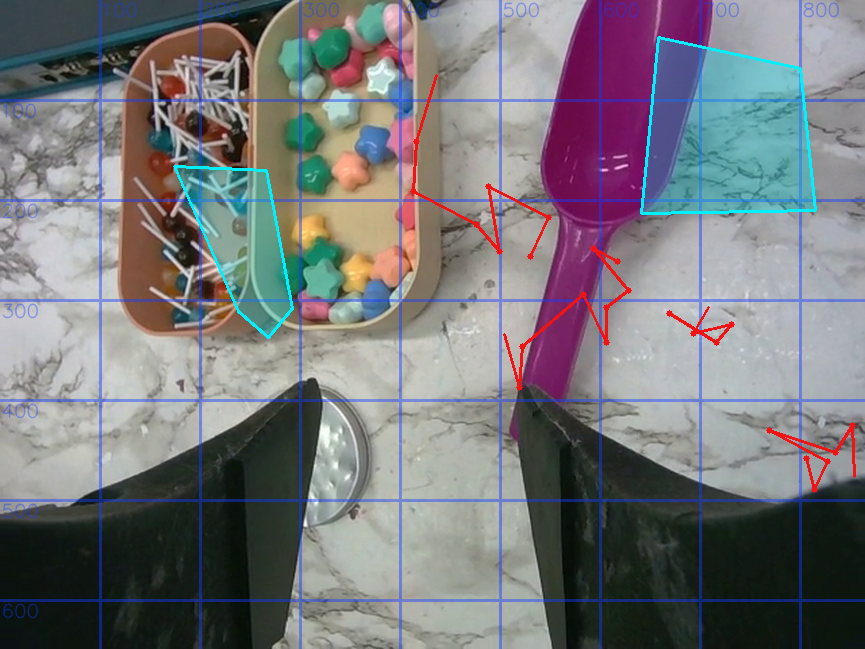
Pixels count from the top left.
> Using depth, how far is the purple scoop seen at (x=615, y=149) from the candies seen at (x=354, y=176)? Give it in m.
0.145 metres
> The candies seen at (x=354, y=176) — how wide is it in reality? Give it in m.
0.022 metres
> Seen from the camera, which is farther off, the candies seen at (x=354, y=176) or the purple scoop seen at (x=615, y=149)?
The candies
